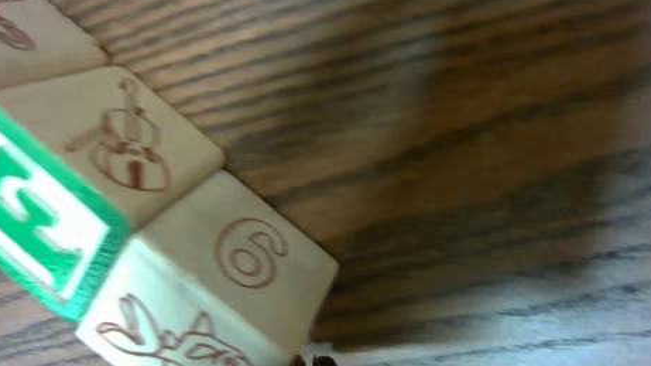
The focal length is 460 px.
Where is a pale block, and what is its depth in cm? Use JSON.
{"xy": [221, 262], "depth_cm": 7.2}
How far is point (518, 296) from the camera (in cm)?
8.5
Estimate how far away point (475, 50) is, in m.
0.07
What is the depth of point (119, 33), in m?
0.09
